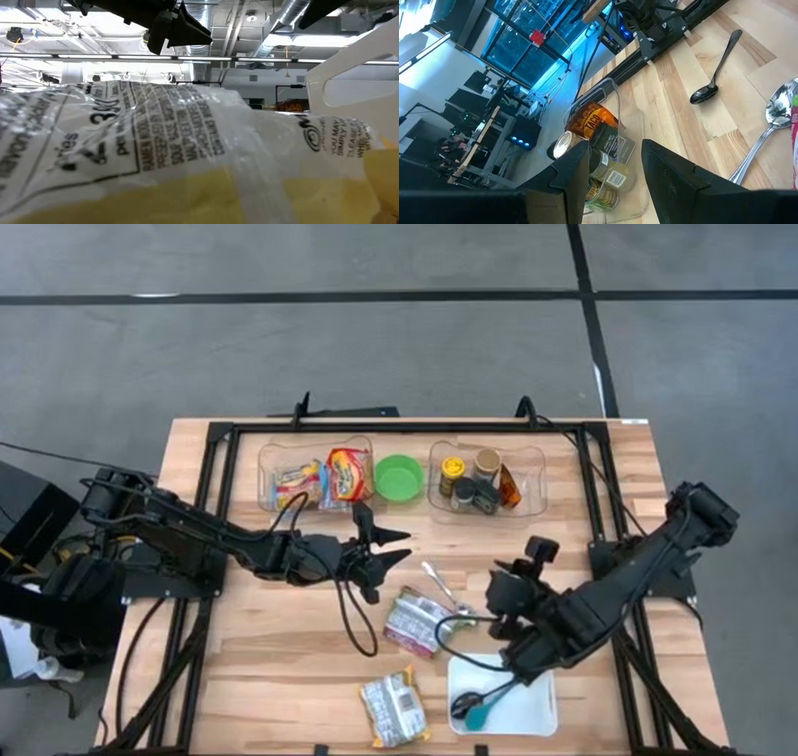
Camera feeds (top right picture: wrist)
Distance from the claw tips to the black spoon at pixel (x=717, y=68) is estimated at 32.9 centimetres.
